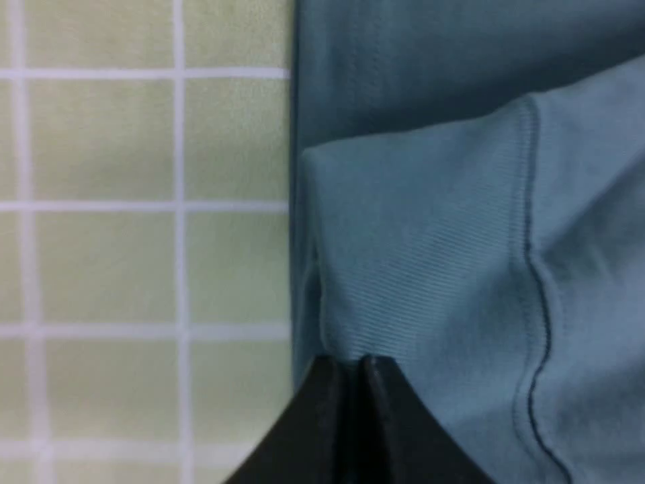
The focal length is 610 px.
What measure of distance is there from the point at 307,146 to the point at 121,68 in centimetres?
5.9

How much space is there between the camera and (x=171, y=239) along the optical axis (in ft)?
0.594

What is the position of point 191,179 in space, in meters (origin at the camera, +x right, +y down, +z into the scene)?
(-0.038, -0.018, 0.179)

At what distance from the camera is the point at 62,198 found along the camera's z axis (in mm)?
183

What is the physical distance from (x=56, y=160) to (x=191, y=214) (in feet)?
0.140

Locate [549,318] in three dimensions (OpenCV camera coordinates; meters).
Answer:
(0.062, 0.021, 0.164)

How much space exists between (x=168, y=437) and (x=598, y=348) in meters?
0.128

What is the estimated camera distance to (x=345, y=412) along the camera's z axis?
10.3 cm

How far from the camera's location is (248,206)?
17.9 centimetres

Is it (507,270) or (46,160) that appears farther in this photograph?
(46,160)

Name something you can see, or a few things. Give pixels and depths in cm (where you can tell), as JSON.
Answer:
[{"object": "tablecloth", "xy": [95, 202], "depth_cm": 18.2}, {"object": "ribbed cuff", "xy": [417, 248]}]

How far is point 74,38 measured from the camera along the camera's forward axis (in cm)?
17.9

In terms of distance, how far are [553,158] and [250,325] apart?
9.7 cm

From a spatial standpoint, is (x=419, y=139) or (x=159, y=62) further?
(x=159, y=62)

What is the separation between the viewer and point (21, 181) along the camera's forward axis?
18.3 centimetres

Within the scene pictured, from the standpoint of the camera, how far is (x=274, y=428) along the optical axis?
88 mm

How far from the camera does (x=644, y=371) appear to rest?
17.0 cm
